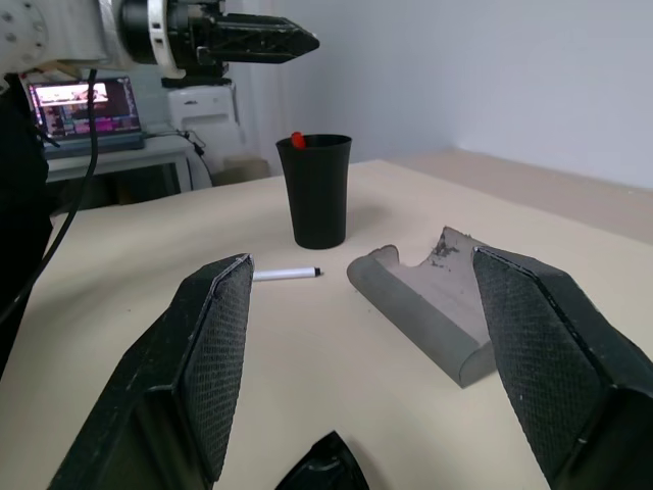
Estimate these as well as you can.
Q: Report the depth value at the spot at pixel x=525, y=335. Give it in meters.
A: about 0.076 meters
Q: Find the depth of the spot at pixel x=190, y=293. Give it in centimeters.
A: about 7.5 centimeters
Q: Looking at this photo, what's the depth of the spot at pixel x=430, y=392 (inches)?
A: about 9.8 inches
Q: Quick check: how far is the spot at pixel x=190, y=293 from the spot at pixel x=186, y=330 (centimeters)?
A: about 1.0 centimeters
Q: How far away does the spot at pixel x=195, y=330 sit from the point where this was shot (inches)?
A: about 2.6 inches
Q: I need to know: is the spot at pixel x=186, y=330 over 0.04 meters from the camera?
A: yes
